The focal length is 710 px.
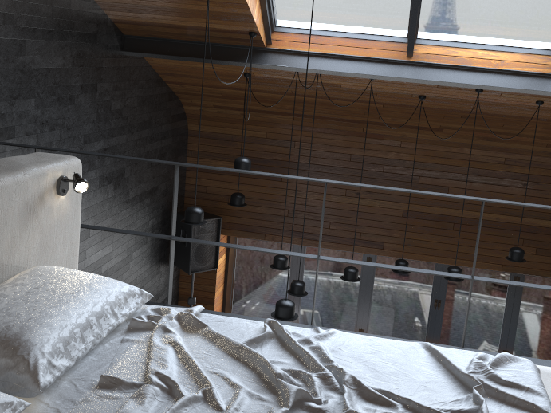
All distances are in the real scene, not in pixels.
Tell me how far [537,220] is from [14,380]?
24.8 ft

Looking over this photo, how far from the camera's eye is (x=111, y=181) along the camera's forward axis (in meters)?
6.87

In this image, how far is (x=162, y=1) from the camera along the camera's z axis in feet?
19.1

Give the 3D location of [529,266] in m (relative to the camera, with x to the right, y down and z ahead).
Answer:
(3.12, 0.74, 8.60)

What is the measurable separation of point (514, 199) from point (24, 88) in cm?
582

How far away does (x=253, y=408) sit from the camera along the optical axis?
2.06 meters

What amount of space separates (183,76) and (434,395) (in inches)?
238

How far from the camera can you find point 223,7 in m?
5.77

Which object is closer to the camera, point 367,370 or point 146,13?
point 367,370

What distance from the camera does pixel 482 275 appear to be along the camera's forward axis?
9202 millimetres

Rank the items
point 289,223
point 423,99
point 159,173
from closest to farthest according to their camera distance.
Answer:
point 423,99
point 159,173
point 289,223

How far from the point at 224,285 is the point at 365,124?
314cm

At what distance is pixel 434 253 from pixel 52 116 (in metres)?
5.09

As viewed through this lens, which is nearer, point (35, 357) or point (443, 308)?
point (35, 357)

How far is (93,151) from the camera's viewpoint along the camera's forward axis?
6.40 m

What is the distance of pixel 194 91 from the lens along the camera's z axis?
817 cm

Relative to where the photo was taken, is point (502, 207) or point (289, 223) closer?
point (502, 207)

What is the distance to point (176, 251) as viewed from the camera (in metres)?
8.91

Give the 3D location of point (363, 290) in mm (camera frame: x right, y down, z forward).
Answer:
(1184, 1133, 9532)

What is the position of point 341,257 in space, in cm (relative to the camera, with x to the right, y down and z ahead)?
(89, 68, 952)

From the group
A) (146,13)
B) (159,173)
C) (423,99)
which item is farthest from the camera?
(159,173)

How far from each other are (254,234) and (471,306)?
3.02 metres

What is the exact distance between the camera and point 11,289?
236 centimetres
